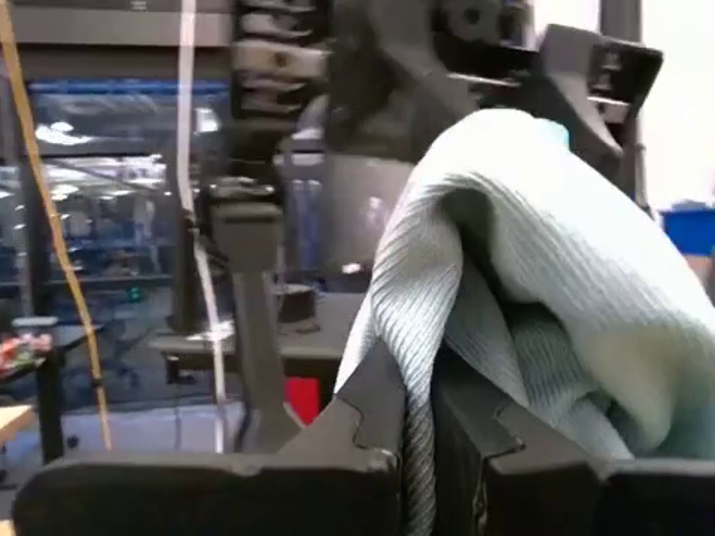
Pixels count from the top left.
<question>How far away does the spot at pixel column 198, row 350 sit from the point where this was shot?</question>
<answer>0.921 m</answer>
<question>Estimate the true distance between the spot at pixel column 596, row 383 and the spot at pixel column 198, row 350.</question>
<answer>0.909 m</answer>
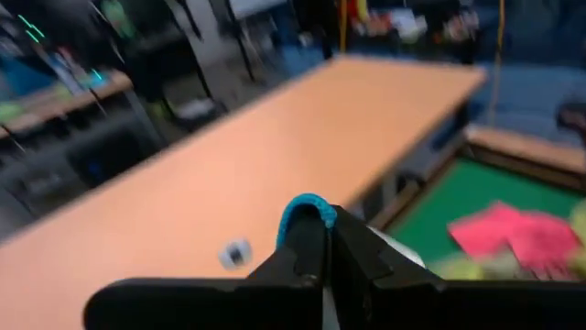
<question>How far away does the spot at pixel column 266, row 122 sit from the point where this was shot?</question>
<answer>1.218 m</answer>
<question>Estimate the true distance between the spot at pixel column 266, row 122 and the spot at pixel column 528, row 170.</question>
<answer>0.872 m</answer>
